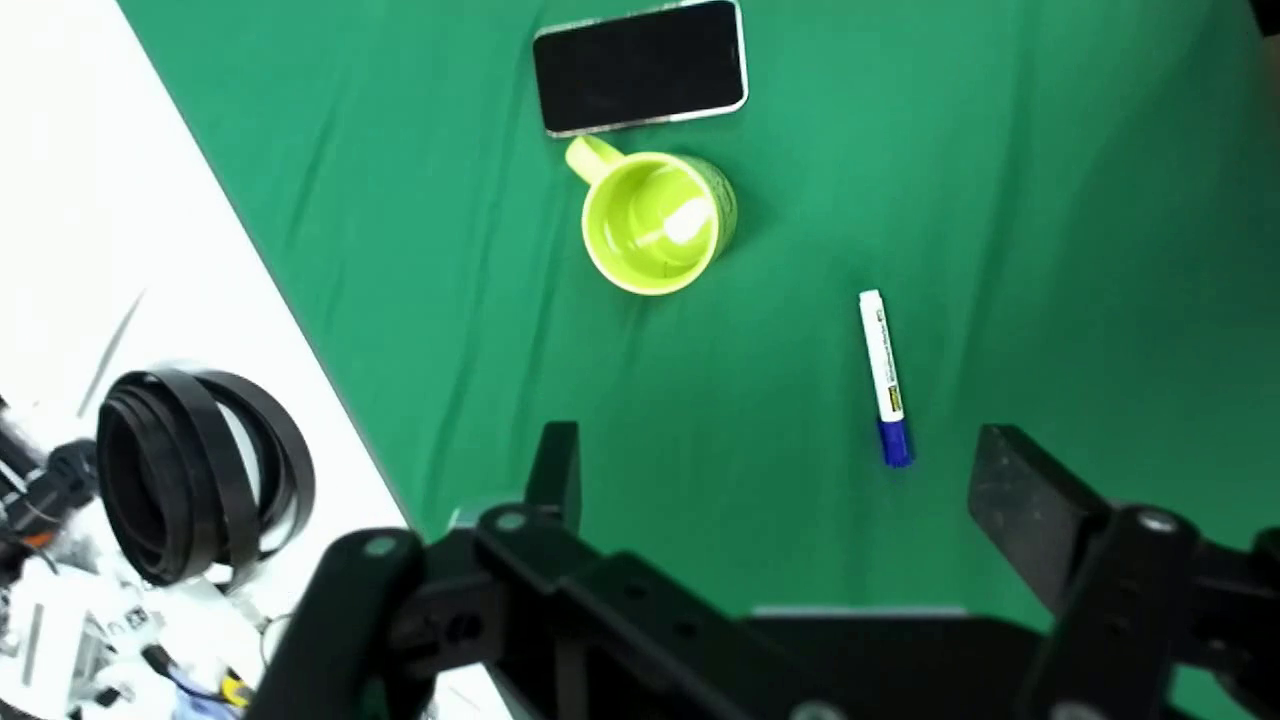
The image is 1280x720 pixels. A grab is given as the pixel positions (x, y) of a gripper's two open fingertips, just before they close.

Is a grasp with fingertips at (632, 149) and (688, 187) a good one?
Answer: No

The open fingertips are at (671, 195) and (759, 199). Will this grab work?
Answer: Yes

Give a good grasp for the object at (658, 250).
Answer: [[688, 291], [690, 149]]

